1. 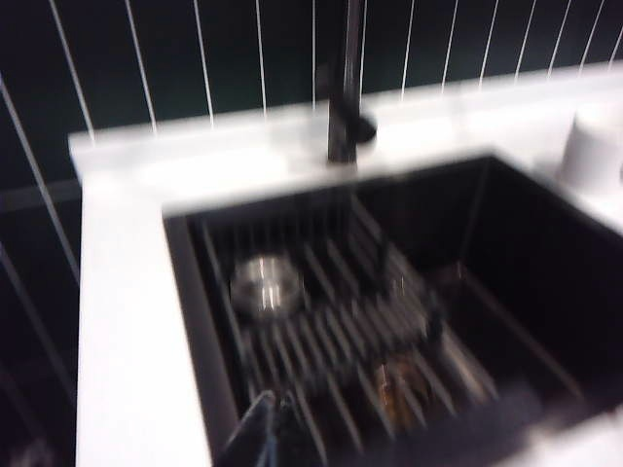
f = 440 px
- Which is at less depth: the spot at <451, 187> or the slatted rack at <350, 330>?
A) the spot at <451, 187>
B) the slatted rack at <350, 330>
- B) the slatted rack at <350, 330>
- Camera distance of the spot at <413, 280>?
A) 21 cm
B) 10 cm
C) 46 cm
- C) 46 cm
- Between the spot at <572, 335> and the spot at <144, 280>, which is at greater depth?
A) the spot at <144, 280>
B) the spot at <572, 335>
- B) the spot at <572, 335>
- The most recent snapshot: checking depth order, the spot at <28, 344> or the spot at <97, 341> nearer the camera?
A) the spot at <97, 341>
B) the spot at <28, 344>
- A) the spot at <97, 341>
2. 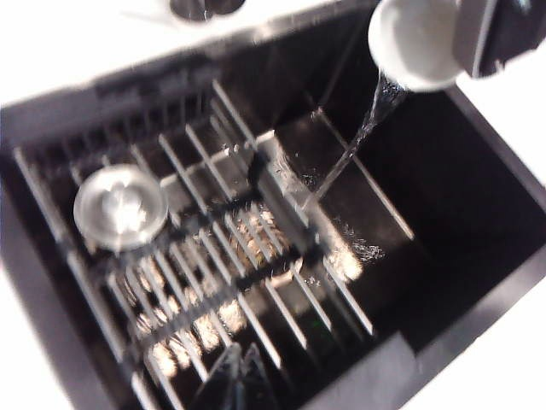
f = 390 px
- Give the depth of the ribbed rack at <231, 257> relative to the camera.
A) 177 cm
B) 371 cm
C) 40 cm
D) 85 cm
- C) 40 cm
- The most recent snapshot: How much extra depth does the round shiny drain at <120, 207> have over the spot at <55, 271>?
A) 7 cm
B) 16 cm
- A) 7 cm
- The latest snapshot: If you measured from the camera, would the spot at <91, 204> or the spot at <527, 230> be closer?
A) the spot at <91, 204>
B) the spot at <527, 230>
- A) the spot at <91, 204>
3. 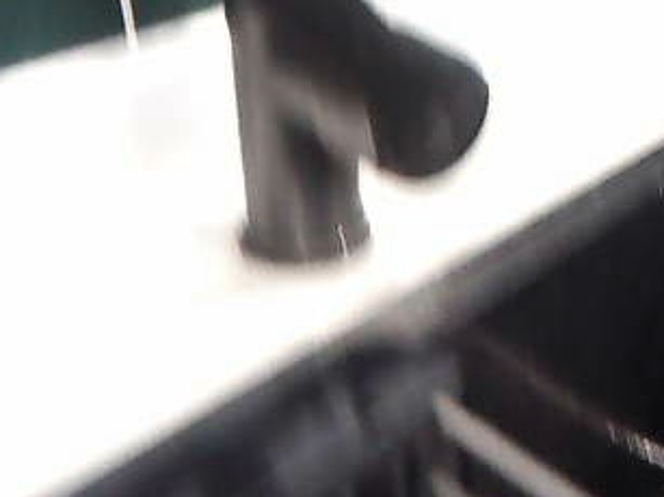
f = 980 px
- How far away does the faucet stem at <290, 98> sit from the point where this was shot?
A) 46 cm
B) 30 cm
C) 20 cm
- B) 30 cm
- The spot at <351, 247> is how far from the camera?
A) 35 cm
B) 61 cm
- A) 35 cm
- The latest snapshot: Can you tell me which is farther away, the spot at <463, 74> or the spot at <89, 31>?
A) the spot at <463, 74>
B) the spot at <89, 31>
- B) the spot at <89, 31>
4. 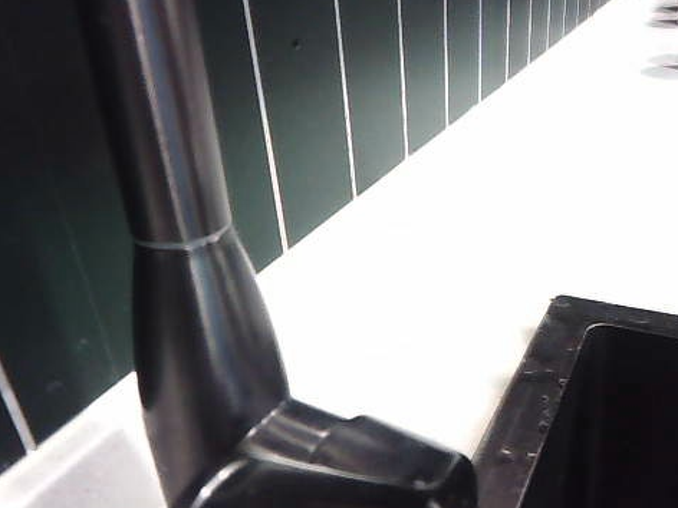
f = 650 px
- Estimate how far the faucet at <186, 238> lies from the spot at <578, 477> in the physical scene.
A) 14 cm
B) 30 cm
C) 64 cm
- B) 30 cm
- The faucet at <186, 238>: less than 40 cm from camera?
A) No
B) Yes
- B) Yes
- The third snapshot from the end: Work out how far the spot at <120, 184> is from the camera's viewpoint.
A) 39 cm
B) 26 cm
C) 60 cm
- A) 39 cm
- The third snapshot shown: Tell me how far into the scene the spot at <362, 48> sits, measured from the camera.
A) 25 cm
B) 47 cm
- A) 25 cm
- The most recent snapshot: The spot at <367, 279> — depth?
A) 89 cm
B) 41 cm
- B) 41 cm
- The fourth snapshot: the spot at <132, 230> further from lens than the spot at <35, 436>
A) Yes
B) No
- B) No
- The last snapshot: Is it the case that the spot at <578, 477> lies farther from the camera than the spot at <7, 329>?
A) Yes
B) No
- A) Yes
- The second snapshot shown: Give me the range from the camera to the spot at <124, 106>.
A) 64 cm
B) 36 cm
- B) 36 cm
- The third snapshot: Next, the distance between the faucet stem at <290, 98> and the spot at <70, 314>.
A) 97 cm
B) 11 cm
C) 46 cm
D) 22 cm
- B) 11 cm
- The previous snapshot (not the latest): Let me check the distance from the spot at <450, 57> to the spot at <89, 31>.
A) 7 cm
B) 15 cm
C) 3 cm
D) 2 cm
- B) 15 cm
